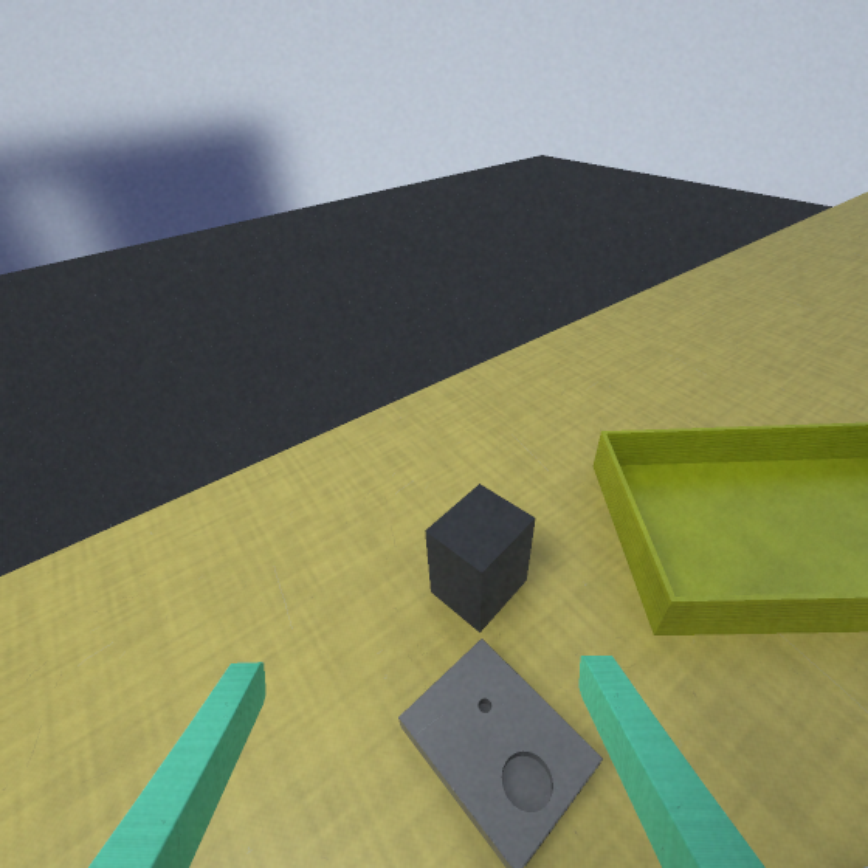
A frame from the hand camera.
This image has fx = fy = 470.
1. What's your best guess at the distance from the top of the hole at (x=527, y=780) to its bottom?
about 0.7 centimetres
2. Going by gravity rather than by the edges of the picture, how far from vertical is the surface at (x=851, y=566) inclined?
about 90°
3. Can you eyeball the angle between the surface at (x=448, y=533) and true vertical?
about 89°
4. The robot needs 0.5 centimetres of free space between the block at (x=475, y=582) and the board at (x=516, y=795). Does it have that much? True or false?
true
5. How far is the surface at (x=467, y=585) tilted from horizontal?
about 90°
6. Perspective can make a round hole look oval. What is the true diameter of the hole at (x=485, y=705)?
about 0.7 centimetres
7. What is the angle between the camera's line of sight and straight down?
about 50°
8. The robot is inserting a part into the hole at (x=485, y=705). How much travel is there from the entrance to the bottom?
about 0.6 centimetres
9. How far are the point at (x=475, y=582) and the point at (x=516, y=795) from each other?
about 9.1 centimetres
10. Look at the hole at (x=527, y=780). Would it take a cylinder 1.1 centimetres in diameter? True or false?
true
